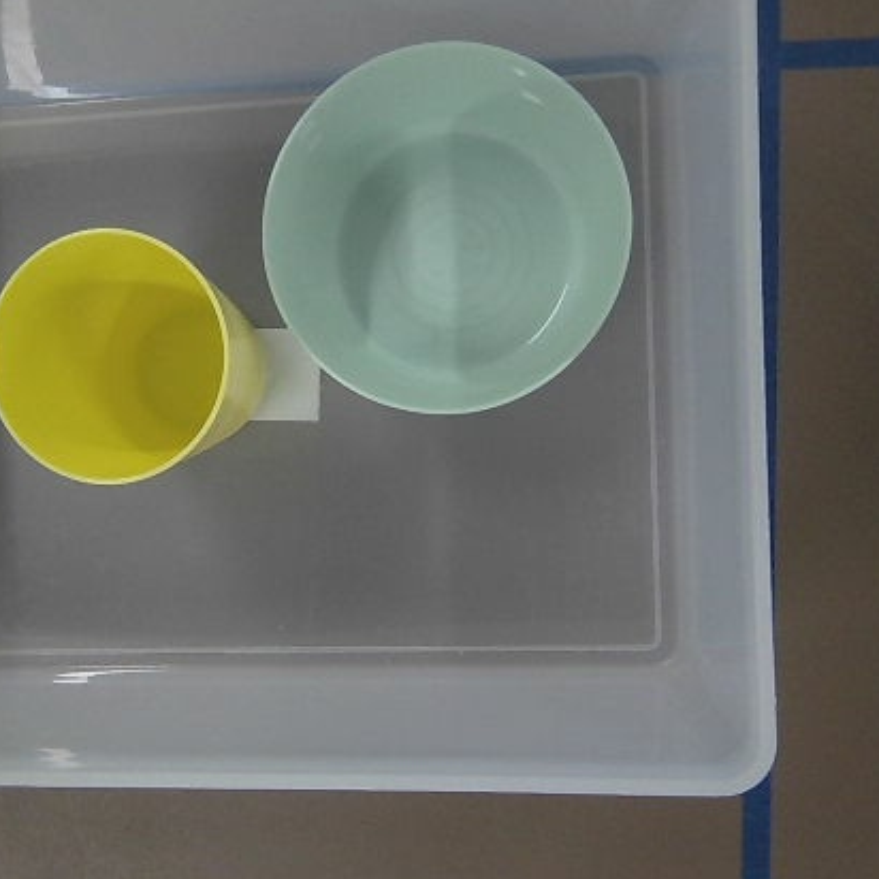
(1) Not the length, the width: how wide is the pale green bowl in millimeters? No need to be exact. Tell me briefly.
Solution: That'd be about 120 mm.
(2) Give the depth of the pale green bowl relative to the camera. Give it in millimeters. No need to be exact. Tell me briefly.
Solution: Approximately 362 mm.
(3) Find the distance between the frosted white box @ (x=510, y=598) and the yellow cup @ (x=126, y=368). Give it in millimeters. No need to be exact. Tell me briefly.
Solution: My estimate is 166 mm.
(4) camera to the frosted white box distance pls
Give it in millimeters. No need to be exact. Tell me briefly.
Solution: The camera is 367 mm from the frosted white box.
